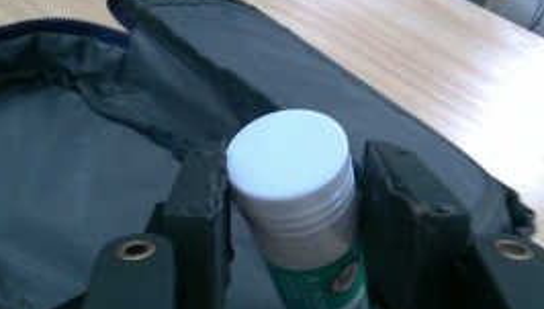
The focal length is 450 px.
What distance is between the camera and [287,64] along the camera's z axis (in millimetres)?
217

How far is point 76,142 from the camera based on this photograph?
0.190m

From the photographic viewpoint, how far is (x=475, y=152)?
247 millimetres

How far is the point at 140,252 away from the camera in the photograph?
0.069 meters

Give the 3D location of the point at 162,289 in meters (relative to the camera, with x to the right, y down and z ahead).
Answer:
(-0.015, 0.018, 0.059)

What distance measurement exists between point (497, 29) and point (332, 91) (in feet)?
0.652

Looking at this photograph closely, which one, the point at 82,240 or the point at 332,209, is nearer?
the point at 332,209

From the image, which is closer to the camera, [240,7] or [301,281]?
[301,281]

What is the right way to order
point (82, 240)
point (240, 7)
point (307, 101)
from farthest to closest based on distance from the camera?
point (240, 7)
point (307, 101)
point (82, 240)

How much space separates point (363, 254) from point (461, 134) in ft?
0.576

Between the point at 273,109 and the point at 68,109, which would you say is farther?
the point at 68,109

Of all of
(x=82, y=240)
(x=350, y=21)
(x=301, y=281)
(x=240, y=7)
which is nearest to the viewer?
(x=301, y=281)

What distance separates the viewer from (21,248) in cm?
15.0

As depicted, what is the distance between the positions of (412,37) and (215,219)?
273 millimetres

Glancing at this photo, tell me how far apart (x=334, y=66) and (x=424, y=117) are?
6.1 cm

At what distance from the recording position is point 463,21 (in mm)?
336

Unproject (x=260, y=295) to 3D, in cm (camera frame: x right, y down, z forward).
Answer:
(-0.4, 5.2, 16.4)

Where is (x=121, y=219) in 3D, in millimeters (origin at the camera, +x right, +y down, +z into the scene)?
(-59, 26, 172)

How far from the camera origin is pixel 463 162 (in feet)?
0.662

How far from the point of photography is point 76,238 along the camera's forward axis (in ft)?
0.527

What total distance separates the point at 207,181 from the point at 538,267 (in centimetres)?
5.5

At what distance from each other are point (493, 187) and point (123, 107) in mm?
171

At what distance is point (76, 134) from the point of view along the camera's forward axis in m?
0.192
